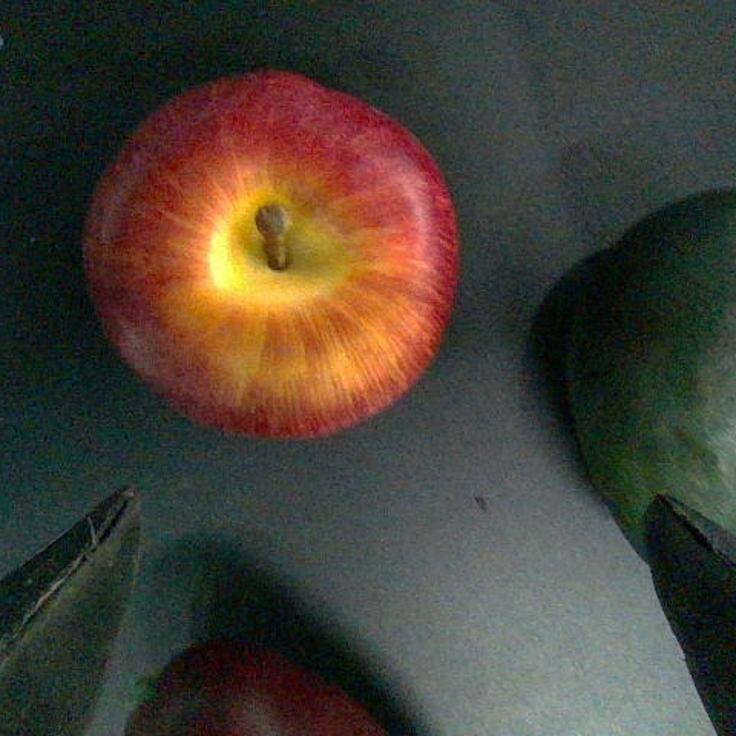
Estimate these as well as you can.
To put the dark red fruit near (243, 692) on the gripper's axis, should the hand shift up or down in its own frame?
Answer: For pointing at the dark red fruit near (243, 692), the required vertical shift in the tool frame is down.
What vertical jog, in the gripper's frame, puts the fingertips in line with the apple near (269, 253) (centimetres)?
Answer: The TCP, moving up or down in gripper coordinates to center on the apple near (269, 253), needs to go 2.9 centimetres up.
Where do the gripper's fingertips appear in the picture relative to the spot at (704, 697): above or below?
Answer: In the picture, the gripper's fingertips are above the spot at (704, 697).
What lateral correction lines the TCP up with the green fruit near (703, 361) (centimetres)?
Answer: The arm's lateral step to align the jaws with the green fruit near (703, 361) is 6.9 centimetres right.
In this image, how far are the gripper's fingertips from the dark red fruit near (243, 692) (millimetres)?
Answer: The dark red fruit near (243, 692) sits 82 millimetres from the gripper's fingertips.
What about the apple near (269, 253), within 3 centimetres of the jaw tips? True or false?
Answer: false
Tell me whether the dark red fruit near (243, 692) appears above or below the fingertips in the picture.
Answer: In the picture, the dark red fruit near (243, 692) is below the fingertips.
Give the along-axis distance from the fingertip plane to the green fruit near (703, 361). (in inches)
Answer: Moving straight along its axis, the tool tip reaches the level of the green fruit near (703, 361) after 1.5 inches.
